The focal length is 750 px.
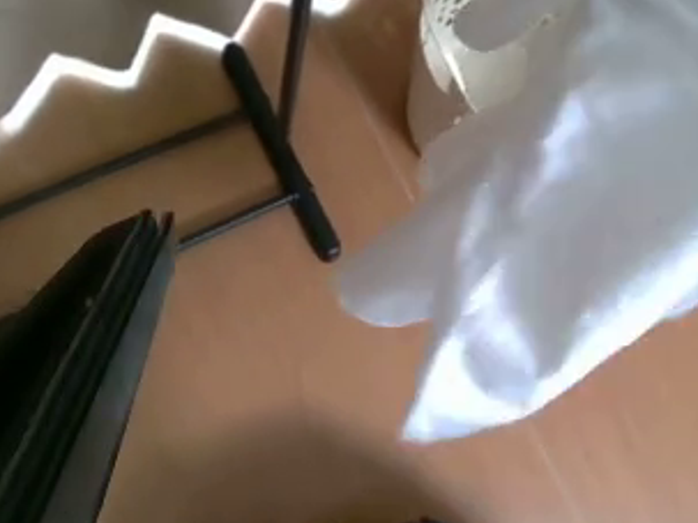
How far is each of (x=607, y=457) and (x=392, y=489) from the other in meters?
0.370

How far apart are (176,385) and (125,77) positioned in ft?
1.726

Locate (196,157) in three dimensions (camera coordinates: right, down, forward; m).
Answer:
(-0.251, -0.174, 1.280)

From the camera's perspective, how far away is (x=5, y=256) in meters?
1.203

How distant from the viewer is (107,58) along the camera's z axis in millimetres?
1233

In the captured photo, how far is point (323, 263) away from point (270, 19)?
0.458 metres

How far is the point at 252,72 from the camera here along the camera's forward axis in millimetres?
1305

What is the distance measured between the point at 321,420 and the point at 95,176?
53.1cm

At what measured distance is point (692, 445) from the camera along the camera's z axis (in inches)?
50.12

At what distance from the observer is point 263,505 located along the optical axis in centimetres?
116.4

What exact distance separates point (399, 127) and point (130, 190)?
1.543 ft

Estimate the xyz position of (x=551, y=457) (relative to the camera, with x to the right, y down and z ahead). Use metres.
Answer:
(0.338, 0.325, 1.240)

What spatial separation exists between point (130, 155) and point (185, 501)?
0.553m

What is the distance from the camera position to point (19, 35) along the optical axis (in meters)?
1.133

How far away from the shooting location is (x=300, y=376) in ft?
3.997

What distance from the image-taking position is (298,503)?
1.170 metres

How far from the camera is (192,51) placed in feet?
4.343

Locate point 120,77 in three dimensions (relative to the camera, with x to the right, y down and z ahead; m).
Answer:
(-0.381, -0.311, 1.296)
